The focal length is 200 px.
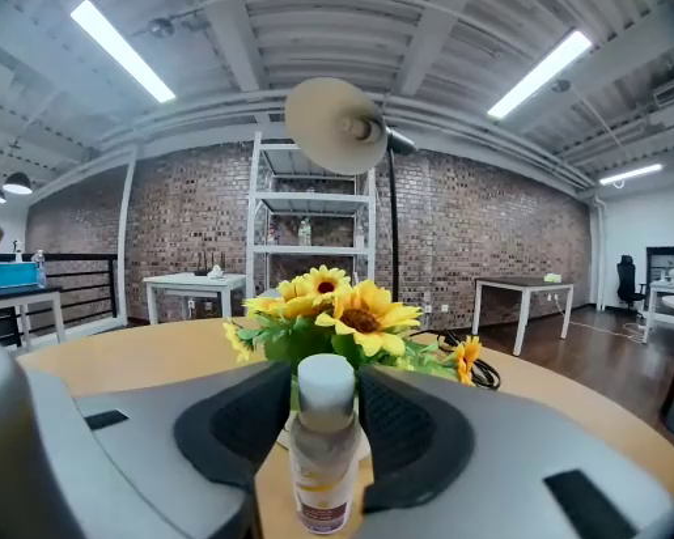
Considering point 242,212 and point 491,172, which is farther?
point 491,172

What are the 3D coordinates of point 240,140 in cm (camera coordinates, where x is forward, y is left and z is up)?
(202.9, 119.8, 161.2)

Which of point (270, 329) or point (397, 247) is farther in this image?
point (397, 247)

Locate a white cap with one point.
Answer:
(327, 382)

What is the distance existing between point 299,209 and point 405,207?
126.0 cm

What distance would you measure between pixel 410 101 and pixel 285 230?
1.983 m

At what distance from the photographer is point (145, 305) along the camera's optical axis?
203.0cm

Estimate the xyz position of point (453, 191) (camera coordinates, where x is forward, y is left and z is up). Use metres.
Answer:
(2.310, -1.554, 1.021)

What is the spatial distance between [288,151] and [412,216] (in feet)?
5.200

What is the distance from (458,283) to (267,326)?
108.21 inches

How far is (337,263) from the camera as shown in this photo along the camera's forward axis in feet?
7.212

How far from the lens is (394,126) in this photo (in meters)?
2.183

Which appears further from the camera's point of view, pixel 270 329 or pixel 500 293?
pixel 500 293

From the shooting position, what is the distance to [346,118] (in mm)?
259

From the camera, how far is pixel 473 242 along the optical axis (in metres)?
2.351

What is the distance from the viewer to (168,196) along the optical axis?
1.996 metres

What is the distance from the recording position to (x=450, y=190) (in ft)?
7.568

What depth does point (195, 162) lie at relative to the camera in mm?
2010
